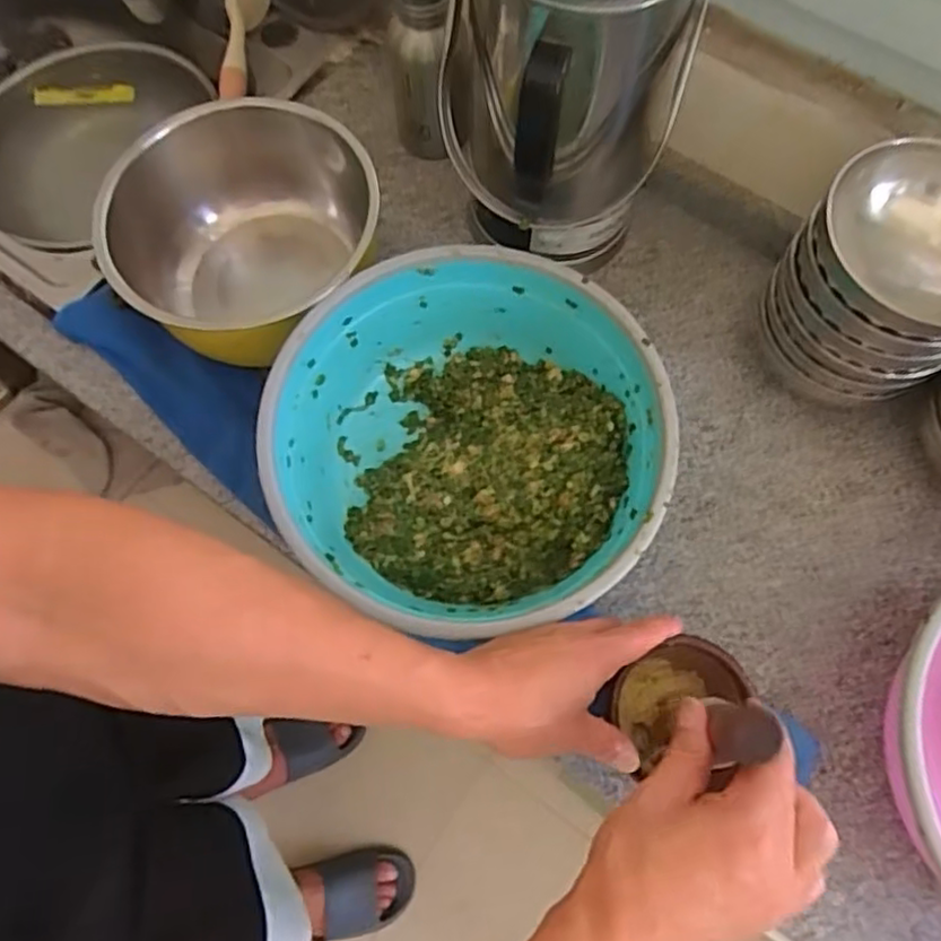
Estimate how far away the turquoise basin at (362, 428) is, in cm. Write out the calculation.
Opposite edges: (256, 441), (679, 441)
Physical size ≈ 32.9 cm
Size in the image = 679 − 256 = 423 px
Focal length ≈ 740 px
Distance = focal length × physical size ÷ size in the image = 740 × 32.9 ÷ 423 = 57.6 cm
